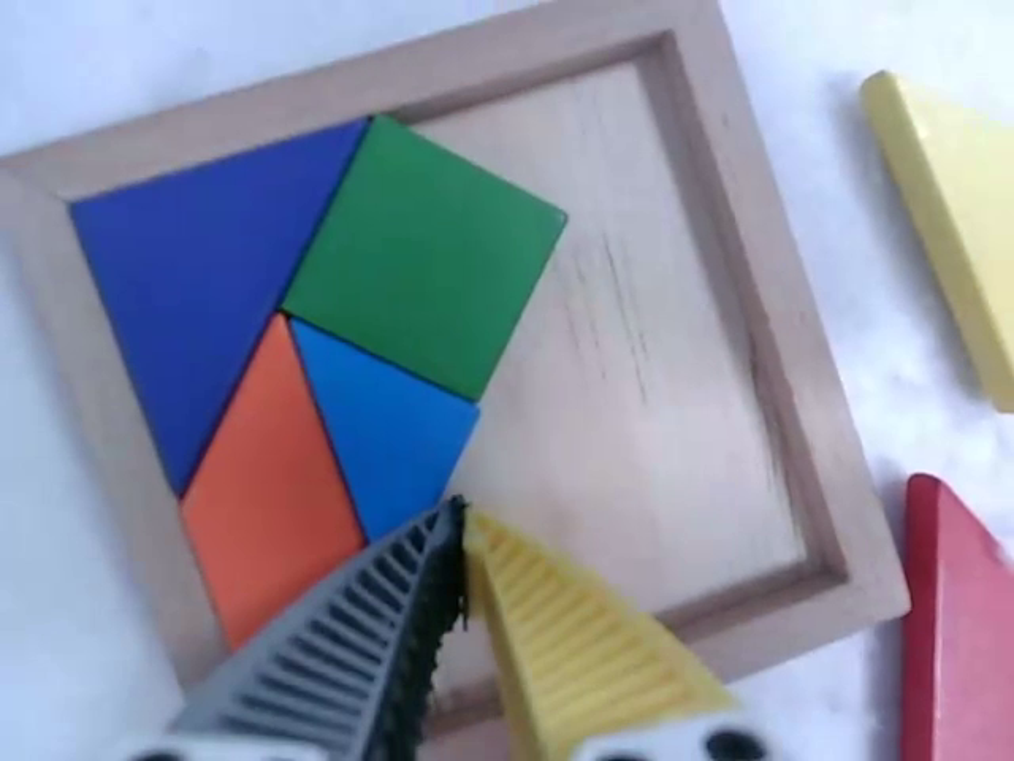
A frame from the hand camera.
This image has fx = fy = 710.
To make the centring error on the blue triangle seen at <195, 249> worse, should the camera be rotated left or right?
right
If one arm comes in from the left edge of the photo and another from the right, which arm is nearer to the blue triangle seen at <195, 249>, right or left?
left
